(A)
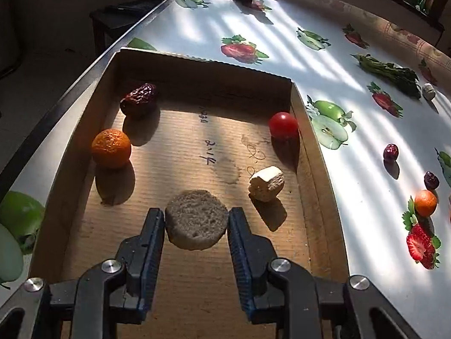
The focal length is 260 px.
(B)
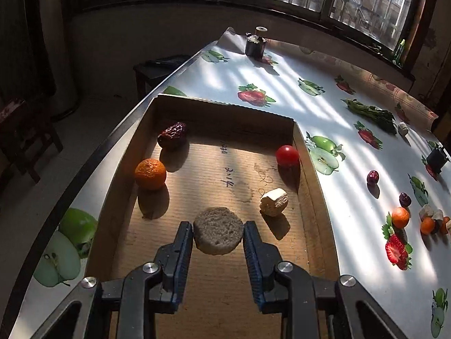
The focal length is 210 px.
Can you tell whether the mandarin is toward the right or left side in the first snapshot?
left

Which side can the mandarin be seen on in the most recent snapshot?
left

